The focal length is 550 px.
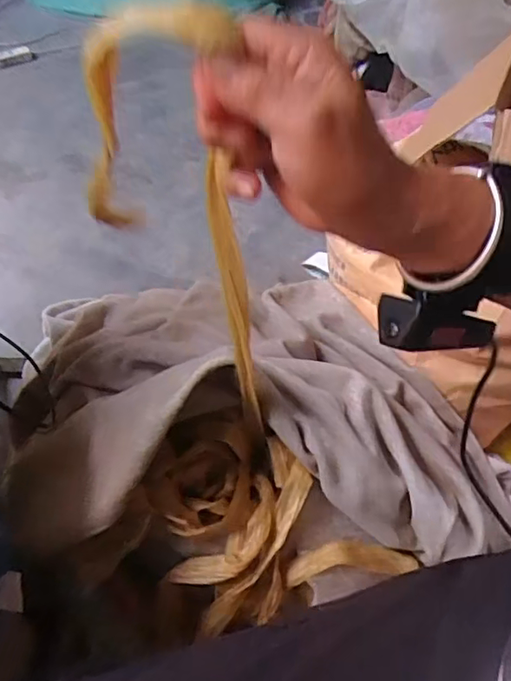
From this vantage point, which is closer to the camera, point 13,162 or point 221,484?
point 221,484

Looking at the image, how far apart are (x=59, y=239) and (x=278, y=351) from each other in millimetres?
721

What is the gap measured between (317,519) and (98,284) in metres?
0.723

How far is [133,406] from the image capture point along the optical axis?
0.512 metres

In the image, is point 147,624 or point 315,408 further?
point 147,624

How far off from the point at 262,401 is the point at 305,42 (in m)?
0.346

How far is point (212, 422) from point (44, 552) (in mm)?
195

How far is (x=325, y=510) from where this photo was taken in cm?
58.4

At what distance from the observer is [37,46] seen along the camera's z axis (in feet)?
5.330

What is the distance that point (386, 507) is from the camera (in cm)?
55.9

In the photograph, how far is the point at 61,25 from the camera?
5.381ft

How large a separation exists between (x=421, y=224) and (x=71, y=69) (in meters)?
1.674

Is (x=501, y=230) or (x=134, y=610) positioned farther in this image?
(x=134, y=610)

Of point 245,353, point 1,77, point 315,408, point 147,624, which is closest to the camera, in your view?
point 245,353

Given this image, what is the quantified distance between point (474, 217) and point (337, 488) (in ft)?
1.124

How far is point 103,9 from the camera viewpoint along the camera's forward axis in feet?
6.306

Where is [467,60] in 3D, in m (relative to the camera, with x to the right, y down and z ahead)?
(0.390, -0.516, 1.005)

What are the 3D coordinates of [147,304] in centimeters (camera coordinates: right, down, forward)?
(-16.1, -5.5, 82.6)

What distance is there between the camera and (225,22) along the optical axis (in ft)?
0.724

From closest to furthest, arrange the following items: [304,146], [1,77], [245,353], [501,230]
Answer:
1. [304,146]
2. [501,230]
3. [245,353]
4. [1,77]

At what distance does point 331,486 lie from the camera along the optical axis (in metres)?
0.542

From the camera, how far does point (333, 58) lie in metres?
0.222

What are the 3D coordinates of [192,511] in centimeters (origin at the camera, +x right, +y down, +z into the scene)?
(-6.2, 16.8, 54.8)
